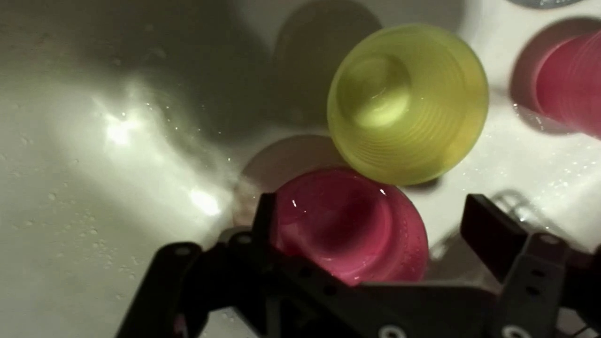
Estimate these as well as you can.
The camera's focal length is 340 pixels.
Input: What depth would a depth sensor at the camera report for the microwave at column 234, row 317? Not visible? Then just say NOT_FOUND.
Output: NOT_FOUND
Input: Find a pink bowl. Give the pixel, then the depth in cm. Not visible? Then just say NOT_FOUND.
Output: column 352, row 226, 26.6 centimetres
